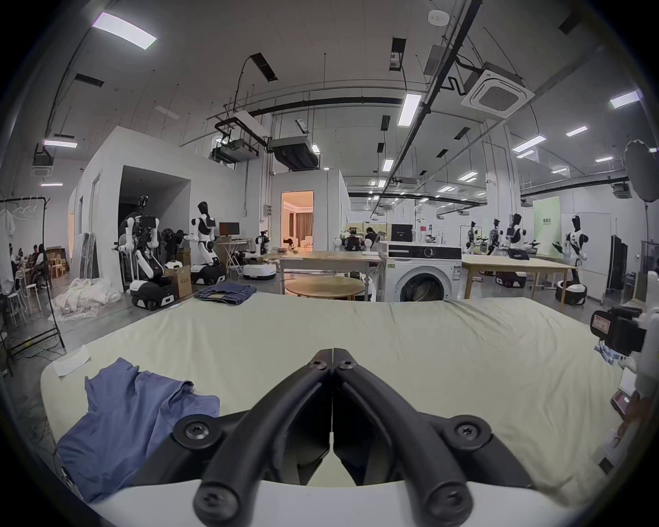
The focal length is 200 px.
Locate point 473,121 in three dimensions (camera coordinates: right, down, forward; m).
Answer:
(5.134, -5.077, 4.458)

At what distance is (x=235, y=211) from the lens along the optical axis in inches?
221.48

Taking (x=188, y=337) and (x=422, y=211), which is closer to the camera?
(x=188, y=337)

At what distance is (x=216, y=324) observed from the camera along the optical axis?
61.1cm

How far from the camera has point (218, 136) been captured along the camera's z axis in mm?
4666

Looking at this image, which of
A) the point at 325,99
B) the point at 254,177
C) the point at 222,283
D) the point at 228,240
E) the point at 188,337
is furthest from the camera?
the point at 254,177

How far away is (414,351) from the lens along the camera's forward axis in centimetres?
49.4

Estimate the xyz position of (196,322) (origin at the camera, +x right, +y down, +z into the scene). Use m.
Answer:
(-0.495, 0.217, 0.600)

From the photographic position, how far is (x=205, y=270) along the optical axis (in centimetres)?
304.1

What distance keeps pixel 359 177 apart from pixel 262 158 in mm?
4547

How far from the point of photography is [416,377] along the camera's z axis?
1.258 feet

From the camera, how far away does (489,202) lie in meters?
4.962

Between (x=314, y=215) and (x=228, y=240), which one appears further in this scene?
(x=314, y=215)

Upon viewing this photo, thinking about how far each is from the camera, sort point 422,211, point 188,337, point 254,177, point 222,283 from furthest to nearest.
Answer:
point 422,211 → point 254,177 → point 222,283 → point 188,337

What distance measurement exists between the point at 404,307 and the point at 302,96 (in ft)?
20.197

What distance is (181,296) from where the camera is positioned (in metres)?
2.339

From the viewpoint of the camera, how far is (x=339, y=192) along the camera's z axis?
6.293 meters

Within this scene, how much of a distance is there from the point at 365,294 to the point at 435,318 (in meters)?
0.978

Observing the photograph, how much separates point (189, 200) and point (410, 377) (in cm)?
531.2

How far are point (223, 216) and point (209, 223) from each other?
7.374 feet

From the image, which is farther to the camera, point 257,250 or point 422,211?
point 422,211

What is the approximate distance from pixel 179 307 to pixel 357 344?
779 millimetres

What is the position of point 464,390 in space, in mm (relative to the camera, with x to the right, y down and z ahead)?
(298, 280, 304)
